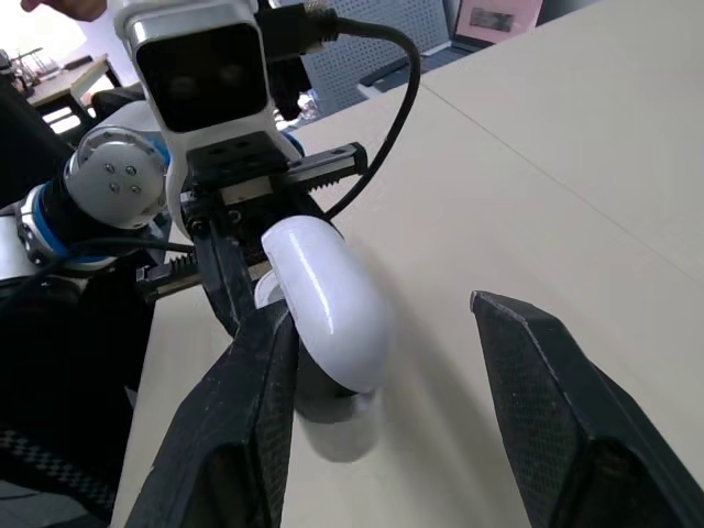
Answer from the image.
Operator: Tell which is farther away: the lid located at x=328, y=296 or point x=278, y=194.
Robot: point x=278, y=194
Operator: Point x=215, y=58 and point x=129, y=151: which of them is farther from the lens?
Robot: point x=129, y=151
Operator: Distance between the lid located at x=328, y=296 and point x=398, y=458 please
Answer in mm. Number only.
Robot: 184
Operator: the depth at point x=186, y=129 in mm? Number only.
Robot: 157
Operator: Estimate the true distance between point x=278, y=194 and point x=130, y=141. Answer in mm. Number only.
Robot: 117
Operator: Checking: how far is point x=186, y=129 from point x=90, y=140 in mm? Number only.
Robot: 119
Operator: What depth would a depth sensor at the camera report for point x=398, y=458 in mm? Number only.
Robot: 235
